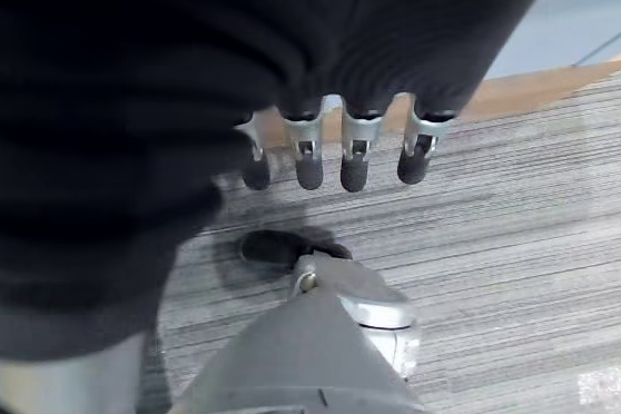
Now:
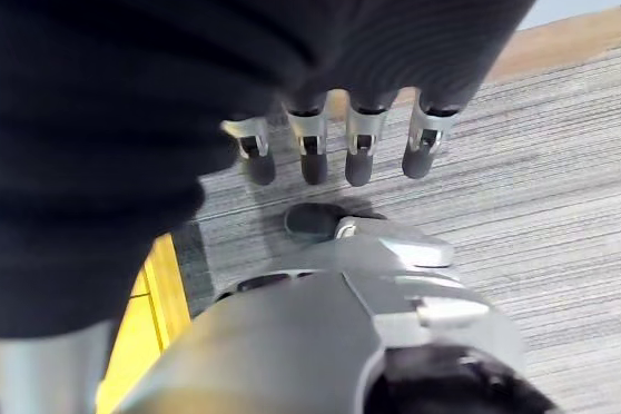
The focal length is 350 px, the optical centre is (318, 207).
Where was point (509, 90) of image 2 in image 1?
[466, 131]
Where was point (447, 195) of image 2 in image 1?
[407, 229]
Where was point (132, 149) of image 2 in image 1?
on the gripper
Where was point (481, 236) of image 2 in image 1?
[437, 271]
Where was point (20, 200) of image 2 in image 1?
on the gripper
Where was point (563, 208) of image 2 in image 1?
[514, 247]
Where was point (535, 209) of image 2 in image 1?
[488, 247]
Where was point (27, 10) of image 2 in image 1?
on the gripper
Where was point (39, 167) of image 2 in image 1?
on the gripper
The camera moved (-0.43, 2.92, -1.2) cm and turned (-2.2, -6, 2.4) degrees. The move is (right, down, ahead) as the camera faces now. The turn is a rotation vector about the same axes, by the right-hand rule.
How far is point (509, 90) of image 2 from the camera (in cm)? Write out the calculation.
Match in image 1: (466, 131)
Lens distortion: small
Without the rotation = (466, 131) rotated by (2.2, 6, -2.4) degrees = (509, 105)
Disparity in y = 105 − 90 = 15 px
Pixels from centre = 105 − 207 = -102 px
Depth = (focal length × move down − pixels from centre × move ahead) ÷ disparity = (350 × 2.92 − (-102) × (-1.2)) ÷ 15 = (1022 − 122.4) ÷ 15 = 899.6 ÷ 15 = 60.0 cm
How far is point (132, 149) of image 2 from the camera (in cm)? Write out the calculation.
Match in image 1: it moves with the camera, so can't triangulate
Estimated depth ≈ 5.8 cm
